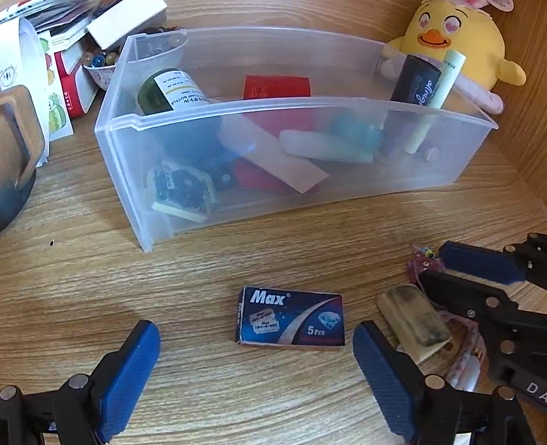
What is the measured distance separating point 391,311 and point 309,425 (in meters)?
0.066

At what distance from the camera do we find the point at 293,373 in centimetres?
10.9

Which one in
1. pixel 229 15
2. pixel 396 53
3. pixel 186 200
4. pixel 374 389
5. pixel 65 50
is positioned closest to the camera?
pixel 374 389

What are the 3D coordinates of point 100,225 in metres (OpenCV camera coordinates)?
(-0.105, 0.000, 0.146)

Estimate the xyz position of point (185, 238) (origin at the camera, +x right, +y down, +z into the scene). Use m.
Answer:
(-0.048, 0.008, 0.147)

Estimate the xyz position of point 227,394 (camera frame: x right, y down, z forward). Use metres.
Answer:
(-0.019, 0.072, 0.100)

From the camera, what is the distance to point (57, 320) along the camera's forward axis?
0.346ft

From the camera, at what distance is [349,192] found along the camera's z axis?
0.173m

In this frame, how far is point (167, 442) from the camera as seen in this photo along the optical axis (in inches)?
3.23

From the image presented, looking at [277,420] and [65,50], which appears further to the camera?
[65,50]

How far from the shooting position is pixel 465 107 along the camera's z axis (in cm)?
19.4

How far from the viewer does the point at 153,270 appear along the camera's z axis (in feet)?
0.435

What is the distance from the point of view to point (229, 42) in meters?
0.205

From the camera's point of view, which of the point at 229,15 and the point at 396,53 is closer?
the point at 396,53

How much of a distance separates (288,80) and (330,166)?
0.122m

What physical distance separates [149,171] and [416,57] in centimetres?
18.2

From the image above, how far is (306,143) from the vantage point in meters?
0.125

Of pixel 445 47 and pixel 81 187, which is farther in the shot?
pixel 445 47

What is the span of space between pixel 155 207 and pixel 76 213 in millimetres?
78

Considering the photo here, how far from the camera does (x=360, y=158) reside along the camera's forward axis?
0.148m

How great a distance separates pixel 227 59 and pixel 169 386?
0.814 feet

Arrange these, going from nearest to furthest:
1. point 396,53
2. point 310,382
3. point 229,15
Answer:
point 310,382
point 396,53
point 229,15

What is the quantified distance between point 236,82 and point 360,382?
10.00 inches
